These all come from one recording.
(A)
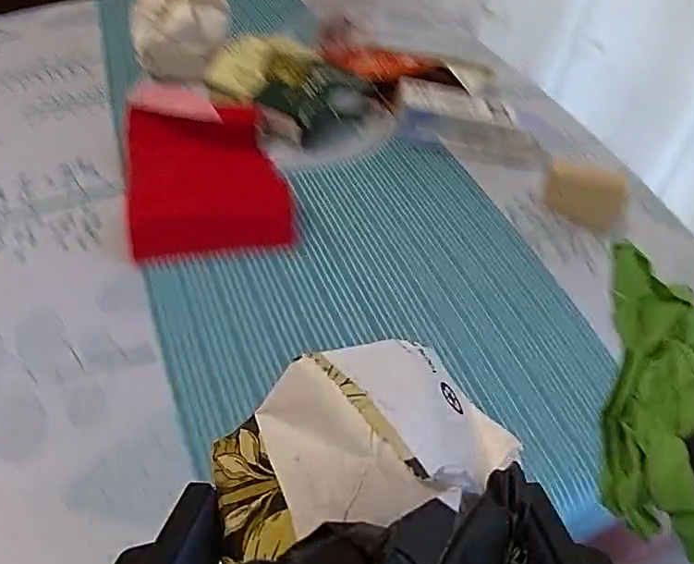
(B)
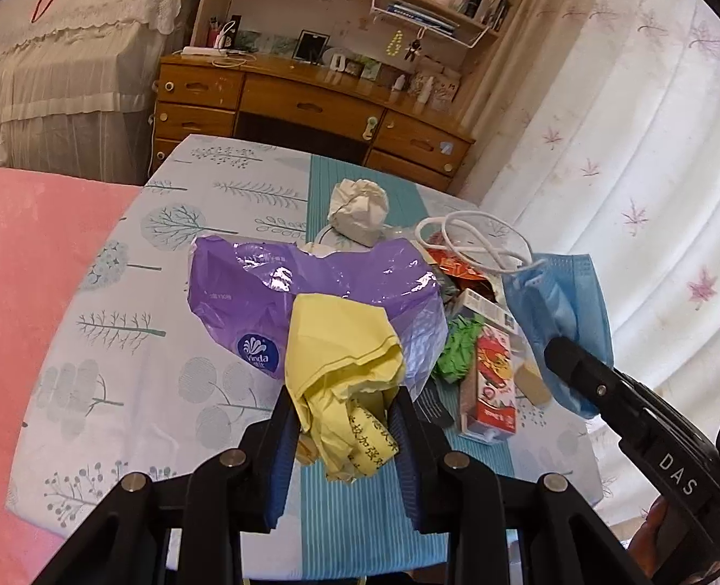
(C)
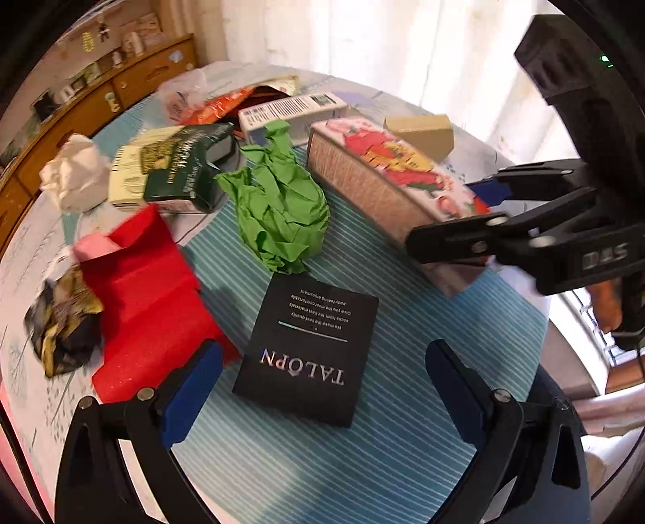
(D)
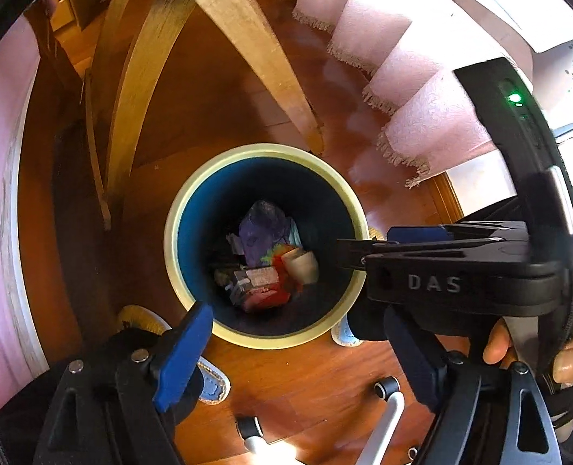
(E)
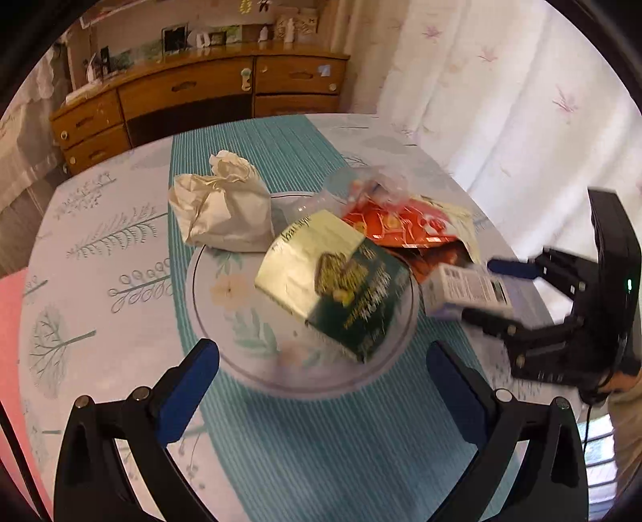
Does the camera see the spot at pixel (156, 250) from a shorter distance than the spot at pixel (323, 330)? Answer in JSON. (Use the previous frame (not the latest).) {"estimate": false}
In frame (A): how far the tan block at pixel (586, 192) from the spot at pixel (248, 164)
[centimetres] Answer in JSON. {"estimate_cm": 22.2}
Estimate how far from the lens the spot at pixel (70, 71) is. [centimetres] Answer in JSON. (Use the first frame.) {"estimate_cm": 42.6}
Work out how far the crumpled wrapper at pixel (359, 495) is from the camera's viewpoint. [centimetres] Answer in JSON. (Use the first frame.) {"estimate_cm": 8.9}
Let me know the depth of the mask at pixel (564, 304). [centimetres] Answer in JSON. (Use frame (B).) {"estimate_cm": 14.5}
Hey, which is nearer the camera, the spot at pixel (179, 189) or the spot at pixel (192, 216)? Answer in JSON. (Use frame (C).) {"estimate": "spot at pixel (179, 189)"}
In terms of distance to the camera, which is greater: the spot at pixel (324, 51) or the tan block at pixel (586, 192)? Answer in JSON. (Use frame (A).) {"estimate": "spot at pixel (324, 51)"}
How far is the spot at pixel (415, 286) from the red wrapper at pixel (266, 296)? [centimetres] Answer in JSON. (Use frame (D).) {"estimate_cm": 35.2}
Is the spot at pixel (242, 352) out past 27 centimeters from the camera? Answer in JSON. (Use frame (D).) {"estimate": true}
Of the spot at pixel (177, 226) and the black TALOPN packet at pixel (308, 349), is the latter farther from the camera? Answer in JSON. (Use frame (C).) {"estimate": false}
